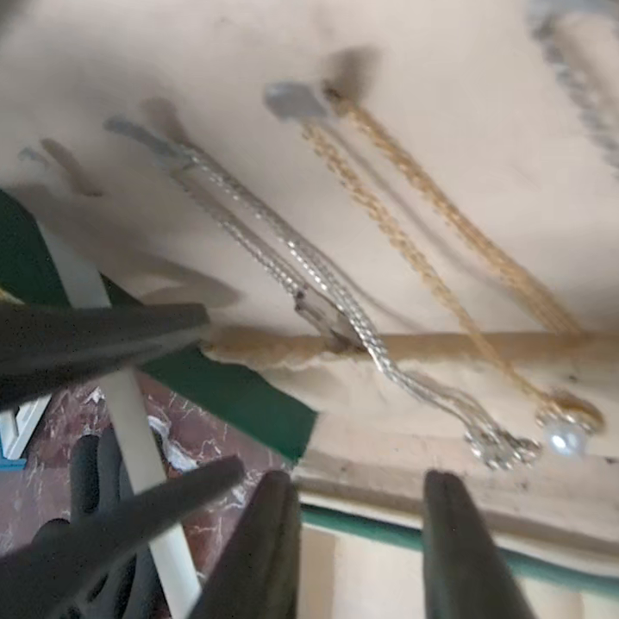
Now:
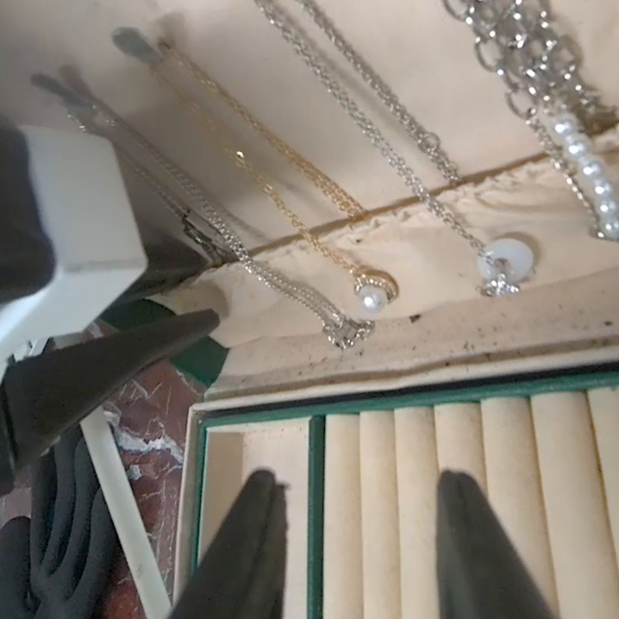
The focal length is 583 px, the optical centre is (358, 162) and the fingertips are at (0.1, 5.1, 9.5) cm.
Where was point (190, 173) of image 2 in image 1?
[321, 248]
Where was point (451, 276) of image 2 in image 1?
out of view
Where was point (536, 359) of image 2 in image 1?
out of view
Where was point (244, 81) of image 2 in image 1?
[458, 152]
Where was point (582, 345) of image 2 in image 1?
out of view
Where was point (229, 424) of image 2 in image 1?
[328, 525]
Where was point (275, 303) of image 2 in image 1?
[412, 407]
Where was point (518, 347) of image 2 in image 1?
out of view
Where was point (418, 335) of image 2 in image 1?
out of view
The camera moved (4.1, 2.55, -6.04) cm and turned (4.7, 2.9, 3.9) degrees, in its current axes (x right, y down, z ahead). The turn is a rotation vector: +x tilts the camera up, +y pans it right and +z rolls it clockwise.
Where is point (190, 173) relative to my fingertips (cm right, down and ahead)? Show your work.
Match in image 1: (321, 248)
Lens distortion: small
Without the rotation = (321, 248) rotated by (-4.7, -2.9, -3.9) degrees = (298, 301)
Disparity in y = 301 - 173 = 128 px
Pixels from centre = 301 - 162 = 139 px
Depth = (focal length × move down - pixels from centre × move ahead) / disparity = (583 × 2.55 - 139 × (-6.04)) / 128 = (1486.65 - (-839.56)) / 128 = 2326.21 / 128 = 18.2 cm
Right of the camera = (x - centre x) × depth / focal length = (190 - 358) × 18.2 / 583 = -5.2 cm
Down from the camera = (y - centre y) × depth / focal length = (173 - 162) × 18.2 / 583 = 0.3 cm
Offset = (right, down, depth) - fingertips = (-5.2, 0.3, 18.2) - (0.1, 5.1, 9.5) = (-5.3, -4.8, 8.7) cm
Would closing now pinch that exact spot? no
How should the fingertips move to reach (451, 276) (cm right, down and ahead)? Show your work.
Match in image 1: out of view, so can't triangulate
Depth ≈ 18.1 cm
Right of the camera ≈ 2.9 cm
Down from the camera ≈ 3.3 cm
Offset = (right, down, depth) - fingertips = (2.9, 3.3, 18.1) - (0.1, 5.1, 9.5) = (2.8, -1.8, 8.6) cm
Would closing now pinch that exact spot? no
